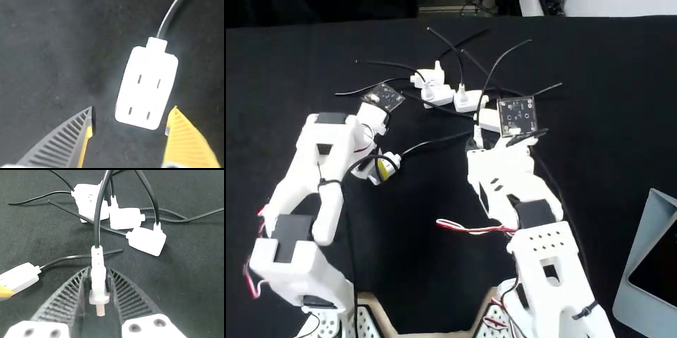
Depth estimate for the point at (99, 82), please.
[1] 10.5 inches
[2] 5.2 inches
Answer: 2
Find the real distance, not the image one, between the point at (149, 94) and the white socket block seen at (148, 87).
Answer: 0.2 inches.
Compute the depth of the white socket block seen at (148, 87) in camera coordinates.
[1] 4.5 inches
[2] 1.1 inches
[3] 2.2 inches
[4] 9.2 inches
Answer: 1
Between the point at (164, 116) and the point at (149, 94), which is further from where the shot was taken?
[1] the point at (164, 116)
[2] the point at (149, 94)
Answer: 1
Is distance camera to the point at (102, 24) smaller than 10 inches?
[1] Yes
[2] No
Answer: 1
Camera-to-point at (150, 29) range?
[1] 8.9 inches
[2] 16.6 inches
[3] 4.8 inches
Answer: 3
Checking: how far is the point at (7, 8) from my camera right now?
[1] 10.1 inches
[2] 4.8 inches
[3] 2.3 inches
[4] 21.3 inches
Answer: 2
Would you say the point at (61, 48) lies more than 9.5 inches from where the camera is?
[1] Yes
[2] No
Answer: 2
